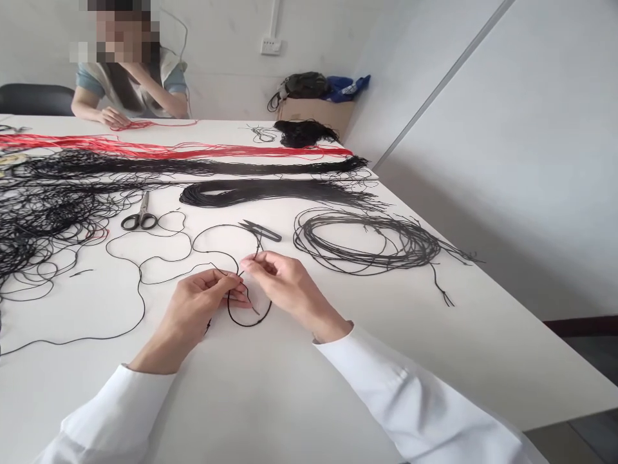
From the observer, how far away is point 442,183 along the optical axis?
1136 millimetres

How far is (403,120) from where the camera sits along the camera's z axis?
1476 millimetres

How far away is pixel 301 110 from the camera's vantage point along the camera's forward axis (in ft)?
4.93

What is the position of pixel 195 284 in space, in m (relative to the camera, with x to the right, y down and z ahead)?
(-0.142, 0.089, 0.231)

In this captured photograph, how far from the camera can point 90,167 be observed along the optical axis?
15.18 inches

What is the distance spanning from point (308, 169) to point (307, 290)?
1.632ft

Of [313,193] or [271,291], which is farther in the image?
[313,193]

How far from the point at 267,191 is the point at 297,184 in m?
0.09

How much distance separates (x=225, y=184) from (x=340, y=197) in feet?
0.94

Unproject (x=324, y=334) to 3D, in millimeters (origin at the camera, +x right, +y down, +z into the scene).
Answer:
(14, 141, 222)

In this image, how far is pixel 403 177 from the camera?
4.319 ft

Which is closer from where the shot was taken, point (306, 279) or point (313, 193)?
point (306, 279)

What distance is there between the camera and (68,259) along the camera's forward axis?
0.796 feet

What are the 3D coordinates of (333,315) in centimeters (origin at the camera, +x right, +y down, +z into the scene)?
(2.4, 11.7, 22.9)

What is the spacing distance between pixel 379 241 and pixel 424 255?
84 mm

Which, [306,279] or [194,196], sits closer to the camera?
[306,279]

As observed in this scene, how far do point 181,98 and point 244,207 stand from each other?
81.3 centimetres

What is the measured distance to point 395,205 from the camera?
0.58 meters

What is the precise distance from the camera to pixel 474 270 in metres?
0.47

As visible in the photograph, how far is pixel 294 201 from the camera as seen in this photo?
1.618 ft

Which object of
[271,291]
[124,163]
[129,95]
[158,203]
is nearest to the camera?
[271,291]

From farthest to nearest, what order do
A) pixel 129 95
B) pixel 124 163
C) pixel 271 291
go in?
1. pixel 129 95
2. pixel 124 163
3. pixel 271 291

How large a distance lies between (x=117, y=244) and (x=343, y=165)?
2.142ft
